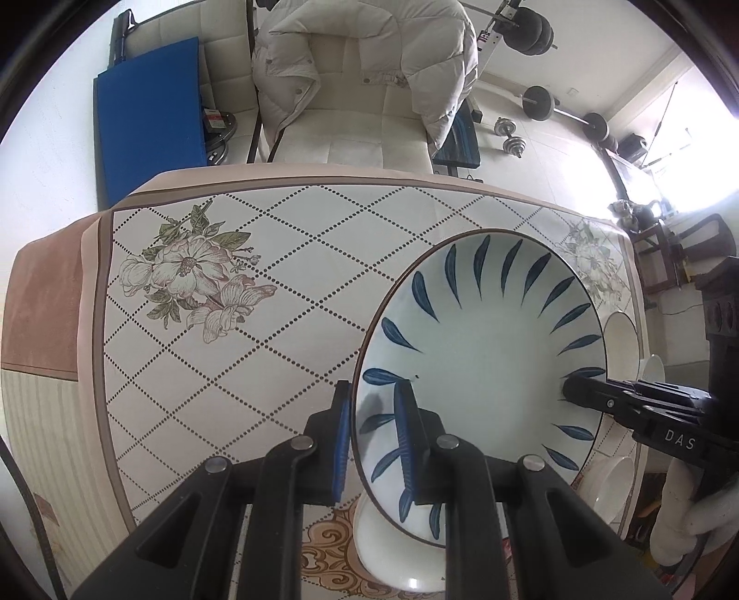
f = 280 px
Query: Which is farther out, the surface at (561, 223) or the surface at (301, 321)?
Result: the surface at (561, 223)
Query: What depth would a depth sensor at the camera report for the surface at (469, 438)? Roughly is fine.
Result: 6 inches
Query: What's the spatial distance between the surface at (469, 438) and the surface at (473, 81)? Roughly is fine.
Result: 32 inches
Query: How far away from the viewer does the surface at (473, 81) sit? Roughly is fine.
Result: 21 inches
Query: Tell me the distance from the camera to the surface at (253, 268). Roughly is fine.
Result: 10 inches
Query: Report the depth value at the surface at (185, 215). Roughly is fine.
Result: 10 inches
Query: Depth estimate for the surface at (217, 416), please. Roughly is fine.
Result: 9 inches
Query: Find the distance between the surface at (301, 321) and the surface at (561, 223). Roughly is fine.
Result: 15 inches
